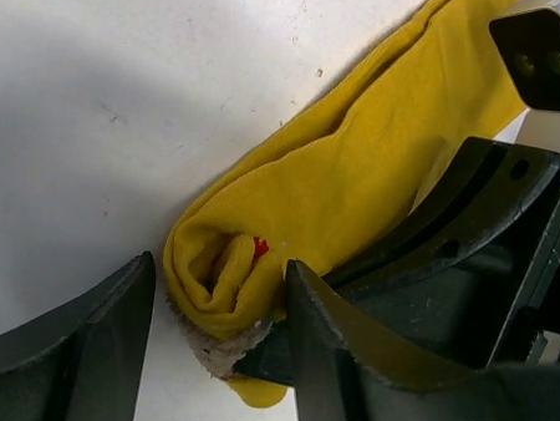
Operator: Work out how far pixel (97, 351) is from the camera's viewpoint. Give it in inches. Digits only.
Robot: 3.5
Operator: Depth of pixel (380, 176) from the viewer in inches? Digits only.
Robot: 7.5
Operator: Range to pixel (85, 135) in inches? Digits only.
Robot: 4.9
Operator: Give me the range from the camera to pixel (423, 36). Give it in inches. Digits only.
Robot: 7.4
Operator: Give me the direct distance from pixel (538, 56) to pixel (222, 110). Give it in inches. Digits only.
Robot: 4.6
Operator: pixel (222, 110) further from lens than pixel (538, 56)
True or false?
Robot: false
